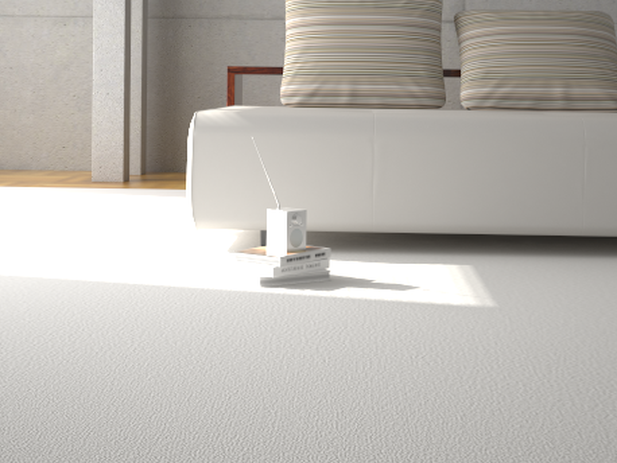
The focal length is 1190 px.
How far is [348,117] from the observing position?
4403 millimetres

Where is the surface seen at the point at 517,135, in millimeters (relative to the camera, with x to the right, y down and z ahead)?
(769, -354, 4344)

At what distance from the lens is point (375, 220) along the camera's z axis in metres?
4.40

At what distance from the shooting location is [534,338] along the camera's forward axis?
3.00 metres

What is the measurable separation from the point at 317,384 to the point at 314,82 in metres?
3.25

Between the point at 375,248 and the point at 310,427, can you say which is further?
the point at 375,248

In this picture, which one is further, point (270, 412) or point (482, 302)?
point (482, 302)

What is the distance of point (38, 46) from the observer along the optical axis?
8365 mm

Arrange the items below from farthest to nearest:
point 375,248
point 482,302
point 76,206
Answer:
point 76,206 → point 375,248 → point 482,302

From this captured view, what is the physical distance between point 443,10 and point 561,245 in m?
3.81

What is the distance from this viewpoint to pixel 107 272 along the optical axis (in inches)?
156

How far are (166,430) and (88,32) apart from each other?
6.53m

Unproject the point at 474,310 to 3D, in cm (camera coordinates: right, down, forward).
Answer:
(47, 22, 336)

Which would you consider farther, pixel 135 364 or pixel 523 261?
pixel 523 261

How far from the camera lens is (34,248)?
4497mm

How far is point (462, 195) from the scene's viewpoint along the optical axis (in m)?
4.38

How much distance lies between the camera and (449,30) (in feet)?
27.0

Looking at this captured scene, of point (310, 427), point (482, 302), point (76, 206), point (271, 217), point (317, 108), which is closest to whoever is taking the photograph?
point (310, 427)

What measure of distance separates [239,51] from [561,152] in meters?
4.33

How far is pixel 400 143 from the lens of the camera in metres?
4.37

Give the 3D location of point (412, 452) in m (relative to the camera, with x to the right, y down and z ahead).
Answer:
(0.18, 0.37, 2.07)

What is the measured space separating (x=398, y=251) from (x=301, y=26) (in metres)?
1.68

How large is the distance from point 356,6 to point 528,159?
1.75 meters
